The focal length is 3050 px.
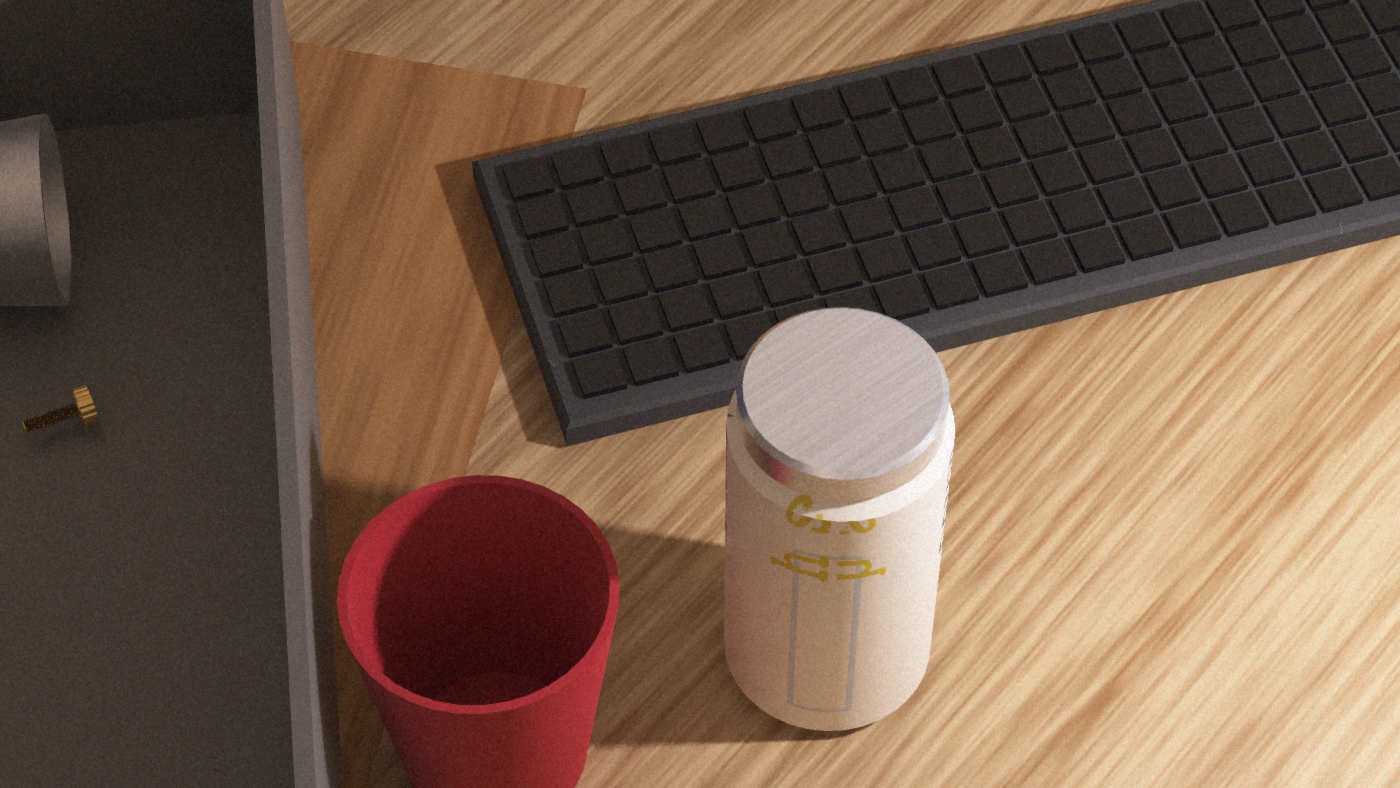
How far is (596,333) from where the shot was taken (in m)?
1.097

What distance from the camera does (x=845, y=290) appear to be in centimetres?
111.2

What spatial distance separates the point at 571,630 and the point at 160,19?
0.300 meters

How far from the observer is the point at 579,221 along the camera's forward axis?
1127mm

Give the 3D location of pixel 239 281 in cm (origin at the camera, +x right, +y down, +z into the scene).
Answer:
(-17.0, -4.2, 112.9)

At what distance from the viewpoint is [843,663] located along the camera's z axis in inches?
38.54

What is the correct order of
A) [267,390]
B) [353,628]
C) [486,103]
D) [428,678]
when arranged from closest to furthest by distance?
[353,628]
[428,678]
[267,390]
[486,103]

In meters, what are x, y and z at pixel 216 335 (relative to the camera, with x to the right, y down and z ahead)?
(-0.176, -0.021, 1.114)

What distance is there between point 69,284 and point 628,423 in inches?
8.47

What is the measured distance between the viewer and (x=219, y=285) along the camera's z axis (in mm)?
1128

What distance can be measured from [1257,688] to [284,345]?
0.345 m

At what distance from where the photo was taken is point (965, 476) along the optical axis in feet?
3.547

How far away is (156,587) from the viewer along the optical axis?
3.444 feet

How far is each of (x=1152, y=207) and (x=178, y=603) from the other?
0.383m

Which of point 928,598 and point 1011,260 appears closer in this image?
point 928,598

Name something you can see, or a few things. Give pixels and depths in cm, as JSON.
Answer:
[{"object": "keyboard", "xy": [950, 194], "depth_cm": 113.5}, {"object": "cup", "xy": [482, 630], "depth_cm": 101.3}]

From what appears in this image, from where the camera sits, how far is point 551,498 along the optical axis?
0.958 m

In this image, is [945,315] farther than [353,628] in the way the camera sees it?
Yes
